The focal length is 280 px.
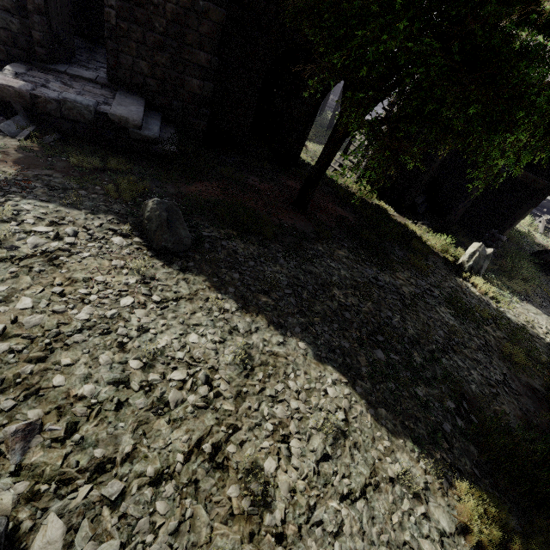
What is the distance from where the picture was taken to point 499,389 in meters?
6.49

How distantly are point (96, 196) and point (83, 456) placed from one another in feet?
17.8

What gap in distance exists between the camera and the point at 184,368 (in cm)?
387

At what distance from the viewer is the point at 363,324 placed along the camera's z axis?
6.24 m

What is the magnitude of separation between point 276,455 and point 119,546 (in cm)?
174

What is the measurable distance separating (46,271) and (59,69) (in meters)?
8.30

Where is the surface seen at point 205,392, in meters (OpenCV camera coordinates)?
(-0.93, 1.57, 3.68)

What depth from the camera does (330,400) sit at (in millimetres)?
4375

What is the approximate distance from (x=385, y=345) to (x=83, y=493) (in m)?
5.38

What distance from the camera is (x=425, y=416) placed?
4941 millimetres

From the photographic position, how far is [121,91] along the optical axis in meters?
9.12

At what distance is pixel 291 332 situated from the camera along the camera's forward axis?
5223 mm

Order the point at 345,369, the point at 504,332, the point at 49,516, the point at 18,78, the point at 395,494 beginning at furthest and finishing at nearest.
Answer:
the point at 504,332 → the point at 18,78 → the point at 345,369 → the point at 395,494 → the point at 49,516

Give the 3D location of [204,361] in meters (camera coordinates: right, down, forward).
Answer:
(-1.05, 1.28, 4.07)

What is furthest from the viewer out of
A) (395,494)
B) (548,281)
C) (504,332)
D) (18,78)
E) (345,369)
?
(548,281)

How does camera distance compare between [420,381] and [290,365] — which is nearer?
[290,365]

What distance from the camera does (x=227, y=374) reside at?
13.2 ft

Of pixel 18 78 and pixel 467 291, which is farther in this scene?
pixel 467 291

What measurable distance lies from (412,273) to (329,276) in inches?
154

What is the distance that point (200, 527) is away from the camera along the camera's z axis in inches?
106

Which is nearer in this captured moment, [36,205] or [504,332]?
[36,205]

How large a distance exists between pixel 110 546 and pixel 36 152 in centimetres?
822

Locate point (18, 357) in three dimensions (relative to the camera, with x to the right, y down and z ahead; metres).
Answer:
(-3.00, 0.96, 3.22)
